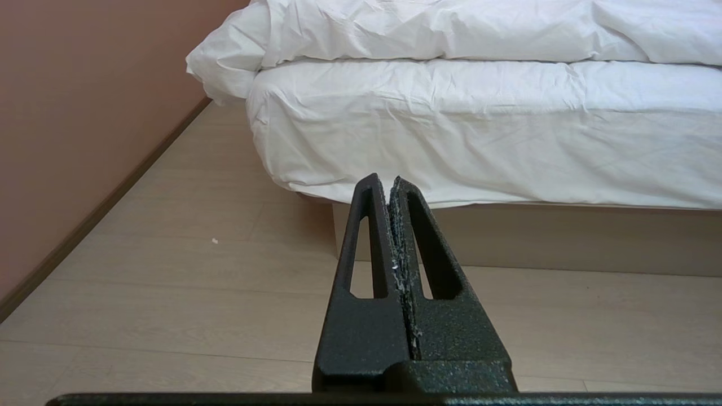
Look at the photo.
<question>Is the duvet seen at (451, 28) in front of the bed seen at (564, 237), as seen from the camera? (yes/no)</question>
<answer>Yes</answer>
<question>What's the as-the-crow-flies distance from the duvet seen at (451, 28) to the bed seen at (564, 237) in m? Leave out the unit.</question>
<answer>0.628</answer>
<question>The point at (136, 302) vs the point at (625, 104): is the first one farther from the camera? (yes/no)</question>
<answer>Yes</answer>
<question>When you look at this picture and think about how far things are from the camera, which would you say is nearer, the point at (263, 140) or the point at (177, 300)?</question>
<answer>point at (263, 140)</answer>
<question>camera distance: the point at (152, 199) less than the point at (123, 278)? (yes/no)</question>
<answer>No</answer>
